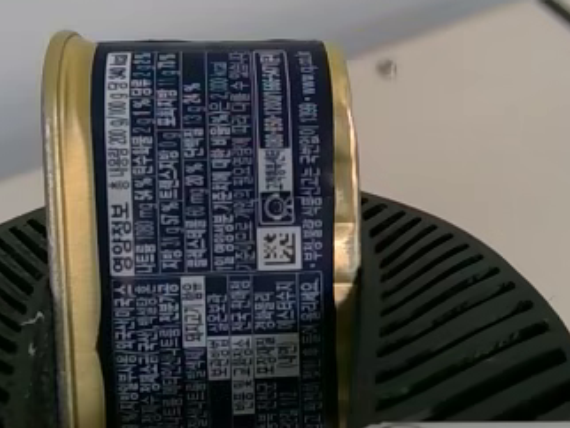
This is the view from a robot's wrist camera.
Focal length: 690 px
- depth of the can at pixel (225,290)
- Roughly 10.2 cm.
- depth of pixel (225,71)
- Roughly 10.1 cm.
- depth of pixel (269,366)
- Roughly 10.4 cm.
- depth of pixel (310,305)
- Roughly 10.4 cm.
- depth of pixel (340,312)
- Roughly 10.5 cm.
